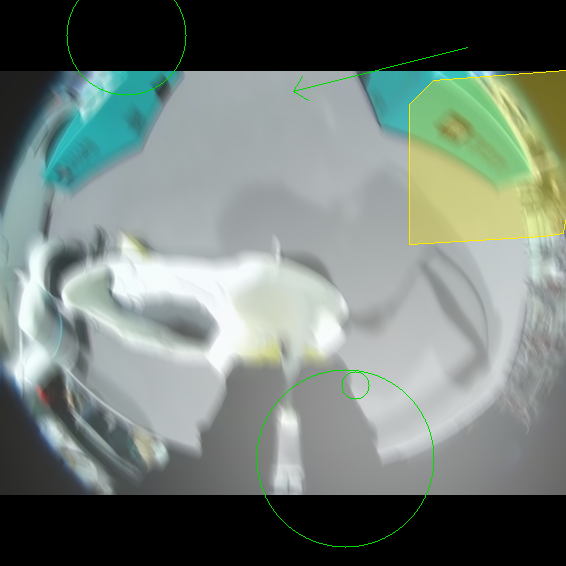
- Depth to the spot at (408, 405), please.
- approx. 8.0 in
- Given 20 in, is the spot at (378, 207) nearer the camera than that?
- yes
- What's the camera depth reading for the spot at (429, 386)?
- approx. 7.9 in
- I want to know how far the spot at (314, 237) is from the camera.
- approx. 7.8 in
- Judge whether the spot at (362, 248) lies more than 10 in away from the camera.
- no
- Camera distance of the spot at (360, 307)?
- approx. 7.8 in
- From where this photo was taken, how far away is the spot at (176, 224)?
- approx. 7.9 in
